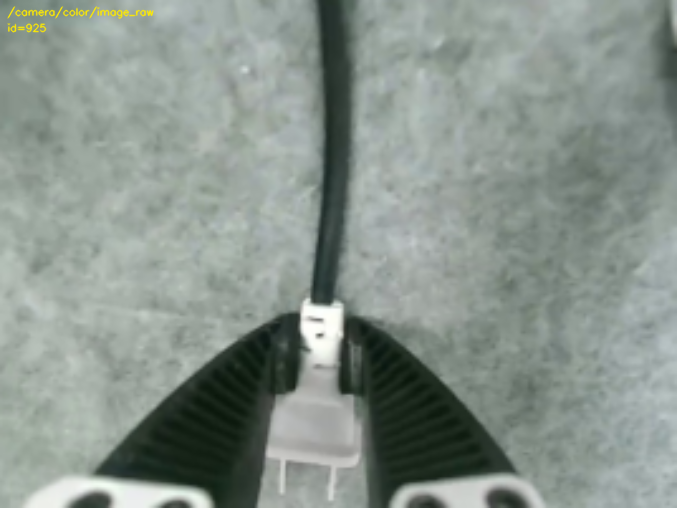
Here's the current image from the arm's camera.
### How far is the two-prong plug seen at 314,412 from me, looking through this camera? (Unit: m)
around 0.122 m

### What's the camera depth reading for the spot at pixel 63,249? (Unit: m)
around 0.106 m

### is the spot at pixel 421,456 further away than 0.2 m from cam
no

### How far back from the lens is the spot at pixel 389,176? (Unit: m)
around 0.105 m

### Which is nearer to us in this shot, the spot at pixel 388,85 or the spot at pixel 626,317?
the spot at pixel 388,85

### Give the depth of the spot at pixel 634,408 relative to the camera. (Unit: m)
around 0.137 m

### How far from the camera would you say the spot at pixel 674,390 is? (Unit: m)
around 0.136 m

